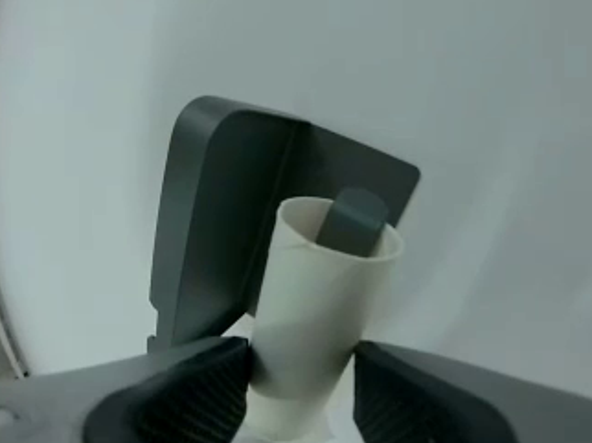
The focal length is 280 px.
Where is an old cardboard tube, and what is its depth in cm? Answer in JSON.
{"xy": [330, 287], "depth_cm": 7.9}
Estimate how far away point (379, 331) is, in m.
0.202
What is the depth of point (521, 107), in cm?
14.0
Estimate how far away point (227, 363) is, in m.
0.081
